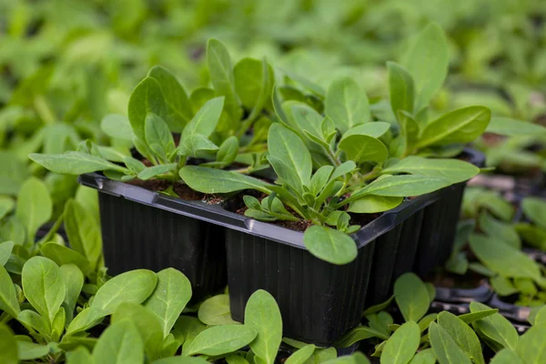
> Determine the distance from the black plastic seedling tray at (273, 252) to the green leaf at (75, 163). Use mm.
98
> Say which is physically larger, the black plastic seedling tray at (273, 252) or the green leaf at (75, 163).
black plastic seedling tray
